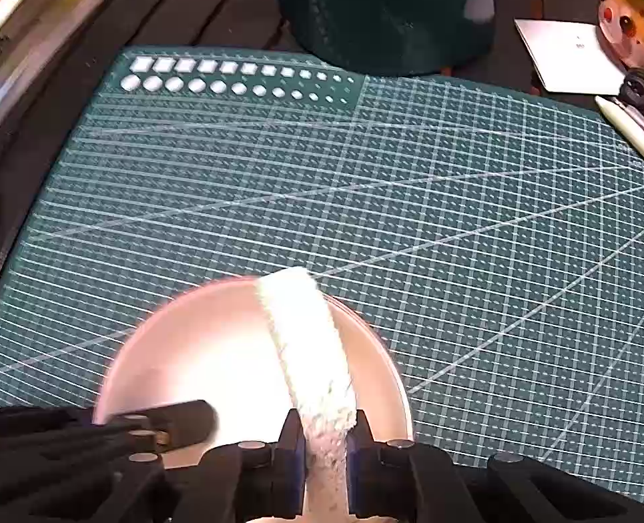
Give the depth of the spot at x=135, y=495 relative to the camera. (in centimetres)
6.8
Is the camera closer to the spot at x=600, y=315 than to the spot at x=92, y=72? (Y/N)
Y
What depth would a depth sensor at the camera report for the spot at x=163, y=5 in centimetres?
35.9
Depth reading at the spot at x=40, y=87 in centimetres?
33.8
Find the distance between the spot at x=434, y=216 and the camera. (in centimetres)
25.2
Could you tell me how far apart the spot at x=600, y=315 and the spot at x=336, y=458 really are in centimetres?
17.3
Taking 9 cm as the threshold, is the spot at x=336, y=458 beyond it from the camera? (Y/N)
Y
